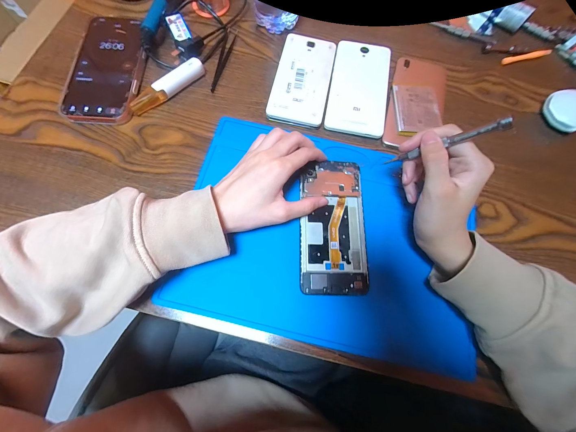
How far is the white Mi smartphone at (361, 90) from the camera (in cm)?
33.3
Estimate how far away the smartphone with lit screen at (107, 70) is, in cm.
32.1
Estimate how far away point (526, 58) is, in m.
0.371
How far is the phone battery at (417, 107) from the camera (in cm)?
32.4
